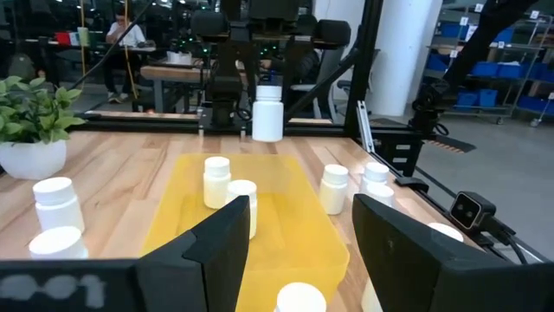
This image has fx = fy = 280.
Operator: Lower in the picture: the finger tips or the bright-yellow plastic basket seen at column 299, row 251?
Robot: the bright-yellow plastic basket seen at column 299, row 251
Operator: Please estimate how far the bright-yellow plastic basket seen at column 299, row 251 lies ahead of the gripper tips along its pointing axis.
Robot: roughly 0.194 m
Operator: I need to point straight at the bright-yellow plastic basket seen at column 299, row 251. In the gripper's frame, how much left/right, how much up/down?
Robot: 0.014 m right, 0.174 m down
